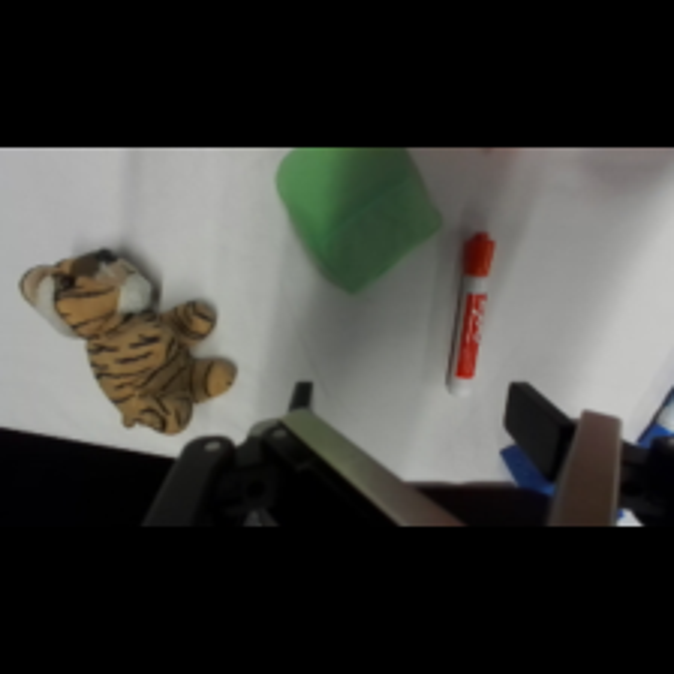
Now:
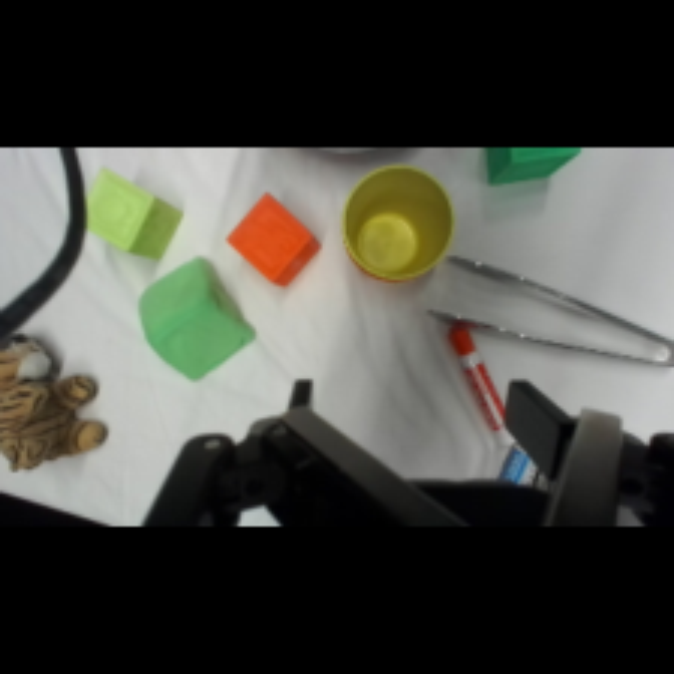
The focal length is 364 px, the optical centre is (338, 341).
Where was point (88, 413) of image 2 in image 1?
[206, 349]
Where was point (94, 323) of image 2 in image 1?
[198, 224]
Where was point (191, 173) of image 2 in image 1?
out of view
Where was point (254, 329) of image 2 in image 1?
[439, 216]
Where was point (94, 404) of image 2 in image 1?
[214, 337]
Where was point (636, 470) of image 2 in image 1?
on the gripper
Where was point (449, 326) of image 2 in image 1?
out of view
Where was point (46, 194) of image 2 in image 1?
out of view
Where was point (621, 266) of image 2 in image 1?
out of view
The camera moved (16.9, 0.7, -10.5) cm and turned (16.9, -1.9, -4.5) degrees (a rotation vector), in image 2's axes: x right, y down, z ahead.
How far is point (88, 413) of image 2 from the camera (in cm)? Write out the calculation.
In image 1: (206, 349)
Lens distortion: small
Corrected for the turn = (206, 349) rotated by (-16.9, 1.9, 4.5) degrees = (209, 449)
Disparity in x = 209 - 88 = 121 px
Pixels from centre = 209 - 338 = -129 px
Depth = (focal length * move right - pixels from centre * move ahead) / disparity = (364 * 16.9 - (-129) * (-10.5)) / 121 = (6151.6 - 1354.5) / 121 = 4797.1 / 121 = 39.6 cm
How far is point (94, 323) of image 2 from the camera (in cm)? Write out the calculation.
In image 1: (198, 224)
Lens distortion: small
Corrected for the turn = (198, 224) rotated by (-16.9, 1.9, 4.5) degrees = (223, 326)
Disparity in x = 223 - 94 = 129 px
Pixels from centre = 223 - 338 = -115 px
Depth = (focal length * move right - pixels from centre * move ahead) / disparity = (364 * 16.9 - (-115) * (-10.5)) / 129 = (6151.6 - 1207.5) / 129 = 4944.1 / 129 = 38.3 cm
